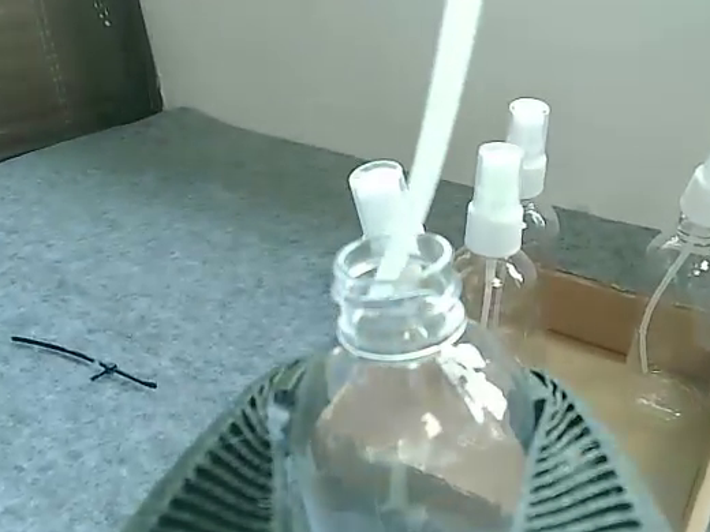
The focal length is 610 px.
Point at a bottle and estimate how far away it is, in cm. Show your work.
Position in the image: (413, 420)
Endpoints: (296, 408), (533, 408)
Size in pixels = 533 − 296 = 237 px
Real size ≈ 4.1 cm
Depth = focal length × real size / size in pixels = 610 × 4.1 / 237 = 10.6 cm
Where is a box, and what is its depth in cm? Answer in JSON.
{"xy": [680, 457], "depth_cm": 28.3}
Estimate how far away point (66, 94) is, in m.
0.665
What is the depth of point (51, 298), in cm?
40.2
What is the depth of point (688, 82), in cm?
41.6
